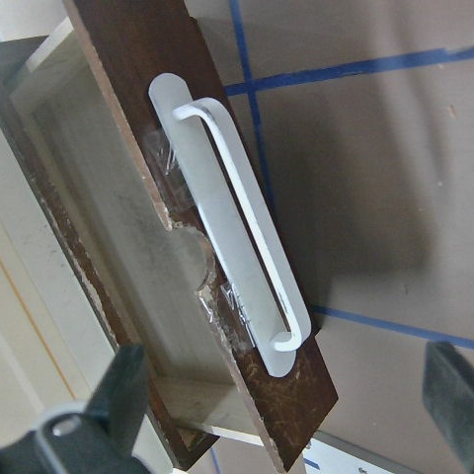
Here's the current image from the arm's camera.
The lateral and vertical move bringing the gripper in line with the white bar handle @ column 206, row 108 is 3.7 cm left and 8.6 cm up.
